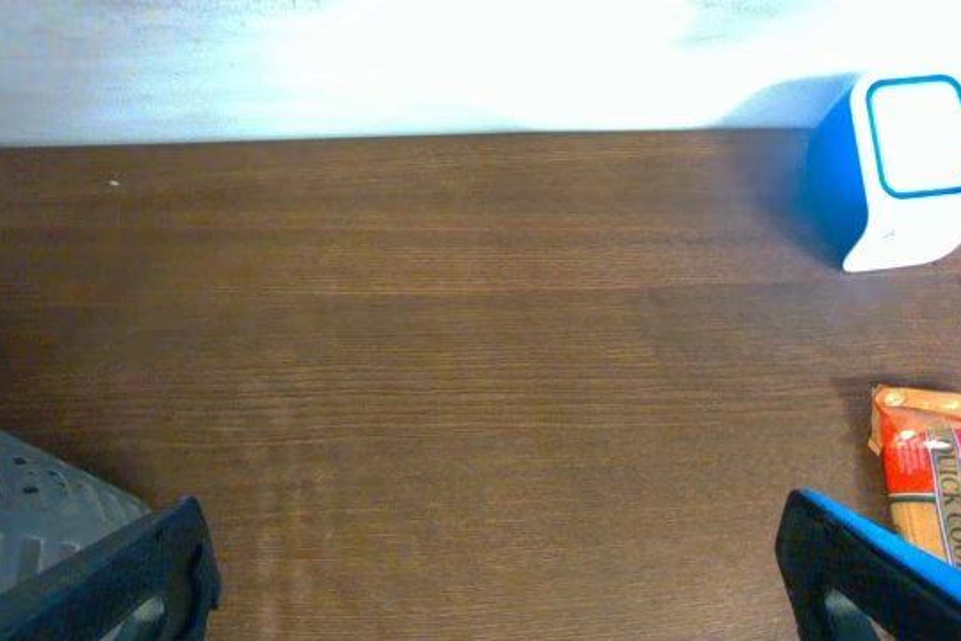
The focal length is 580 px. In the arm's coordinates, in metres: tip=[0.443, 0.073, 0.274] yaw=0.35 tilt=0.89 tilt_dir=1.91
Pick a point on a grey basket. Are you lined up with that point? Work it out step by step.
Grey basket: at (20, 508)
Where the gripper would land if lowered vertically: (491, 573)
Offset right in the picture ≈ -0.179 m
Offset up in the picture ≈ 0.016 m
Picture right, in the arm's axes = (cos(yaw), sin(yaw)) = (cos(0.35), sin(0.35)) = (0.939, 0.343)
Picture up, in the arm's axes = (-sin(yaw), cos(yaw)) = (-0.343, 0.939)
Move = offset right · picture right + offset up · picture up = -0.179 · (0.939, 0.343) + 0.016 · (-0.343, 0.939) = (-0.174, -0.046) m
New position = tip + move = (0.443, 0.073) + (-0.174, -0.046) = (0.269, 0.027) m
Length of the move = √((-0.174)² + (-0.046)²) = 0.180 m
Lined up (within 0.02 m)? 0.180 ≥ 0.02, so no
